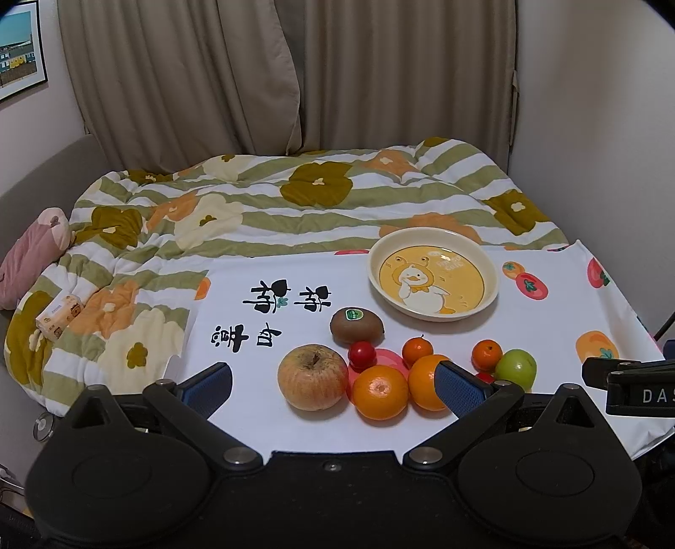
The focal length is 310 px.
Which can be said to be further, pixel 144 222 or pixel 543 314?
pixel 144 222

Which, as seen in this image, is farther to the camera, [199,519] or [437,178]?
[437,178]

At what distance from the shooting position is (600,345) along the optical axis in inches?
13.37

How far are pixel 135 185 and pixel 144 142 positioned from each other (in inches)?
12.05

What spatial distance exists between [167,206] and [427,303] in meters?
1.062

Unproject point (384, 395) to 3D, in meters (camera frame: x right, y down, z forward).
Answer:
(0.052, 0.102, 0.300)

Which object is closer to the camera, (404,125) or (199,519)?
(199,519)

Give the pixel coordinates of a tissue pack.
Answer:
(59,317)

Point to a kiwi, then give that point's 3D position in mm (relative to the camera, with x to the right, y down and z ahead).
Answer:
[357, 324], at (29, 37, 371)

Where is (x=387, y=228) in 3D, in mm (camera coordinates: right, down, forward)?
(155, -183, 871)

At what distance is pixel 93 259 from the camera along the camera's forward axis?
2.662 ft

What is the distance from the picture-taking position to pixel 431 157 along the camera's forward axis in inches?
45.60

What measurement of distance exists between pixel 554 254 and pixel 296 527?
0.635 metres

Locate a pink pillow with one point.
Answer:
[34, 258]

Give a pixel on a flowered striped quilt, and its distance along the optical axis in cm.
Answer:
(253, 203), 101.3 cm

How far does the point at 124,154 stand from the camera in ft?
4.216

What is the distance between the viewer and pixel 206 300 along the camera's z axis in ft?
1.526

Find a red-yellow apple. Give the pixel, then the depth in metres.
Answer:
(312,377), 0.294 metres

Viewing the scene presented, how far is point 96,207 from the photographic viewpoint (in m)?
0.973

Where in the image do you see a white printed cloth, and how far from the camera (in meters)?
(295,427), 0.318 meters

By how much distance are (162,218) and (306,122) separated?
28.44 inches

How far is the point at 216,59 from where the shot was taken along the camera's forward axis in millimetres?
1010

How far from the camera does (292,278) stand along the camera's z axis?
0.492 m
